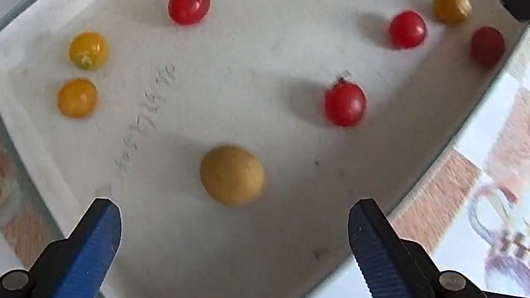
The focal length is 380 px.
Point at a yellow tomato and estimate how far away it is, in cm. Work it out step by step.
Pixel: (78, 96)
Edges: (77, 78), (77, 118)
Span in the image = 118 − 78 = 40 px
True span ≈ 2.0 cm
Distance = focal length × true span ÷ span in the image = 380 × 2.0 ÷ 40 = 19.0 cm
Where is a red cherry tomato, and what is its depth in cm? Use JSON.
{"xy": [409, 29], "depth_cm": 17.3}
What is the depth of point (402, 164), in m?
0.163
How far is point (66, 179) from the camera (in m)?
0.177
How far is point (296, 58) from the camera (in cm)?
19.0
